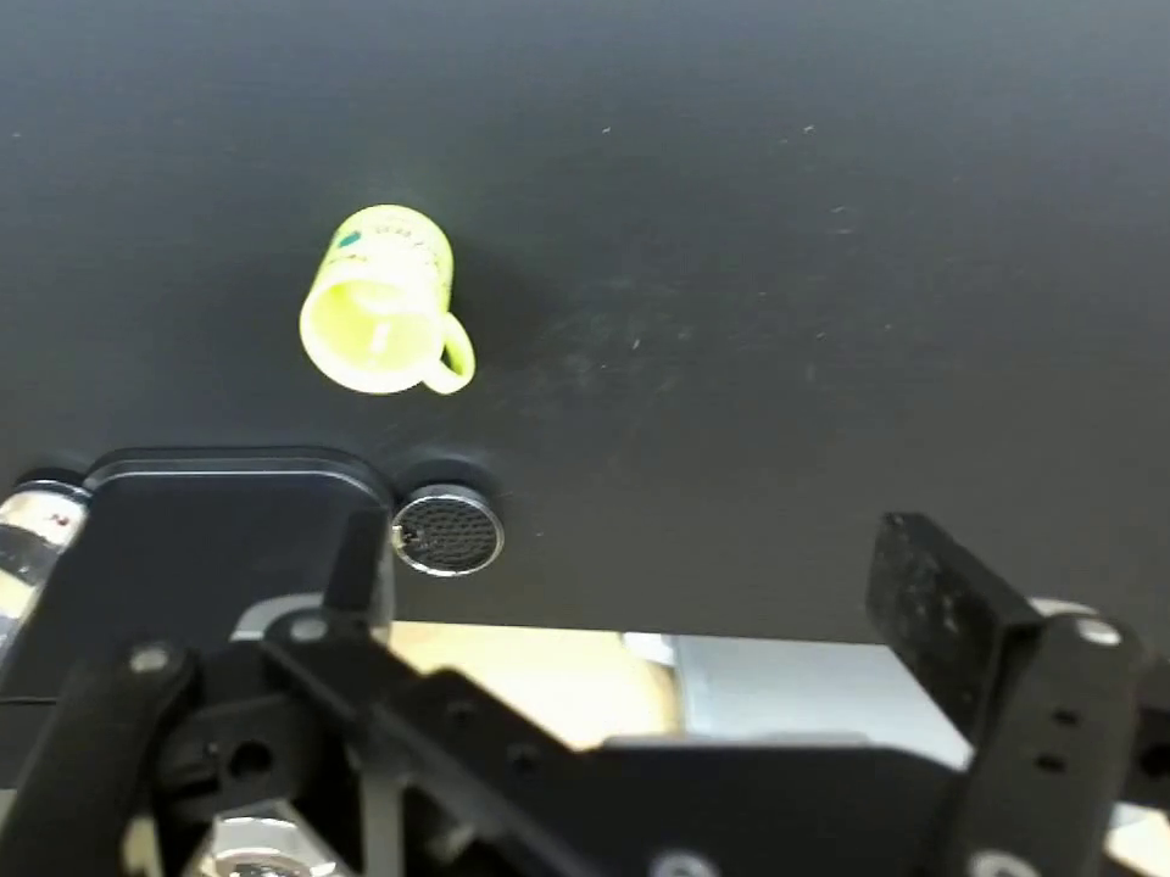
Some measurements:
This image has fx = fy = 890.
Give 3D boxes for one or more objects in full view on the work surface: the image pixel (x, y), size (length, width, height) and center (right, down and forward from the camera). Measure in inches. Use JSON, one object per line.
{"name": "yellow mug", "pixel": [375, 318], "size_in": [4.7, 3.5, 3.9], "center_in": [-4.5, -3.5, 22.4]}

